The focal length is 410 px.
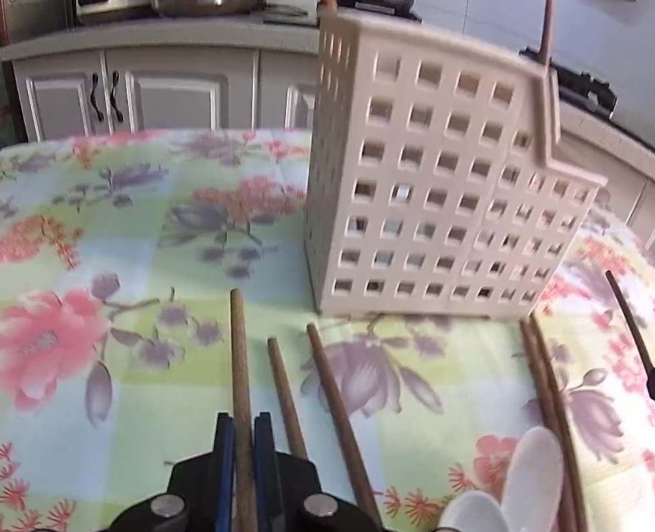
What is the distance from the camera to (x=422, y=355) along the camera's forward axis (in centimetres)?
21.0

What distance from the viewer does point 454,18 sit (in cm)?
99.7

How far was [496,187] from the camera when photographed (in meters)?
0.18

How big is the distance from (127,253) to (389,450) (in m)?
0.19

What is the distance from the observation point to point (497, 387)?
0.658 ft

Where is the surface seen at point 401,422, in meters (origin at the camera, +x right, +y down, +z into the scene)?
(0.036, 0.069, 0.175)

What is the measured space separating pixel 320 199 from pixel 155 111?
768mm

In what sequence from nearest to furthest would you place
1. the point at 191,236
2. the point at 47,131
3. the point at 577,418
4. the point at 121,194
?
1. the point at 577,418
2. the point at 191,236
3. the point at 121,194
4. the point at 47,131

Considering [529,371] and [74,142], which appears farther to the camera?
[74,142]

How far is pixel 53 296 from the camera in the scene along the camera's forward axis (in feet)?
0.65

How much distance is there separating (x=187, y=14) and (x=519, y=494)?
1087mm

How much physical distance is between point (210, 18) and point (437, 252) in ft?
2.79

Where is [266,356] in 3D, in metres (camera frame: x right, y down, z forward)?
(-0.029, 0.043, 0.191)

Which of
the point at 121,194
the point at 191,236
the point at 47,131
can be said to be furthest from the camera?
the point at 47,131

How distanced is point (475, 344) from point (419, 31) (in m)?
0.17

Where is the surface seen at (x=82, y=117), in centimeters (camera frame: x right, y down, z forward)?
(-59.3, -40.5, 86.1)

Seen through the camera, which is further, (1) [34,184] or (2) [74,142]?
(2) [74,142]

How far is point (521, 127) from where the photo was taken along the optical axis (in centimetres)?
15.8

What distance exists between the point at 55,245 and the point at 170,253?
0.09 meters

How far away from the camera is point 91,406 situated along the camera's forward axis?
15.0cm

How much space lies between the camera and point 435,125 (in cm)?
15.6

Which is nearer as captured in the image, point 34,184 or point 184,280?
point 184,280

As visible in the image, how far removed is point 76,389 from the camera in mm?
155
